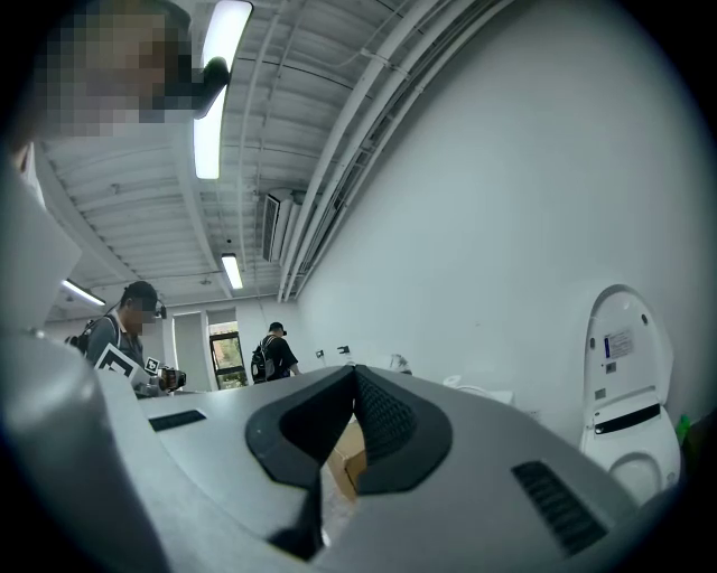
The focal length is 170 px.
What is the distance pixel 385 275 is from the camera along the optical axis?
4.883 ft

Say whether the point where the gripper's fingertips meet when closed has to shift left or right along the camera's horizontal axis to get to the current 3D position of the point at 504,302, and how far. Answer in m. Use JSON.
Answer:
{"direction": "right", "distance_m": 0.772}

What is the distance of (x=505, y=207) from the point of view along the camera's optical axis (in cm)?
66.4

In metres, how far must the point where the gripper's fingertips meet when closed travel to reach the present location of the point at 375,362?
1.784

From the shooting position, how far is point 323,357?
10.111 ft

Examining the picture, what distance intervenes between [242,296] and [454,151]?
4.621 meters

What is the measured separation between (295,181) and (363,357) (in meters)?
2.173

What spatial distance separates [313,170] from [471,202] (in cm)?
159.5

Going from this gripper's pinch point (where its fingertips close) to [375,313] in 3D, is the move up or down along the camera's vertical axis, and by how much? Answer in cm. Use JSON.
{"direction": "down", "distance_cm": 22.9}

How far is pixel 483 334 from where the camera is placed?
831 millimetres

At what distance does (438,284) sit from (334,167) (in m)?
1.483

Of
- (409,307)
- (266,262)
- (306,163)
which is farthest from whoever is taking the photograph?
(266,262)

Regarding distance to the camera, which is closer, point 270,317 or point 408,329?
point 408,329

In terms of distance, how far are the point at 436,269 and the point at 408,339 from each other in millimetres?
617

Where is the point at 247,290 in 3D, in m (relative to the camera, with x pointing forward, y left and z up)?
(3.679, 2.742, -0.119)

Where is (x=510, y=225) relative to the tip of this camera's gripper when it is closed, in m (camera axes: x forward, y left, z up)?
(0.558, -0.773, 0.359)

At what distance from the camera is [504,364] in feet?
2.357

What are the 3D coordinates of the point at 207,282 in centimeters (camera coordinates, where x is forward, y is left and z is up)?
(232.3, 259.7, 5.1)

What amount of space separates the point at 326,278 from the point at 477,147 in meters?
2.310

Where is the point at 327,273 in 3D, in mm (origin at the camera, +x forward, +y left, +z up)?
(2492, 477, 178)

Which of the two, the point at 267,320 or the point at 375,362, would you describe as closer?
the point at 375,362

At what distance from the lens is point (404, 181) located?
1.177 m

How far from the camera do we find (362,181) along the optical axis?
58.31 inches

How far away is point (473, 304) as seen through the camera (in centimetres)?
88.0

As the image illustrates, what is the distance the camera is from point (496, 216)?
0.714 meters

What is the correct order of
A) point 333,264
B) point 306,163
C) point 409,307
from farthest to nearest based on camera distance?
point 333,264 → point 306,163 → point 409,307

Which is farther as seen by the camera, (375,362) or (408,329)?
(375,362)
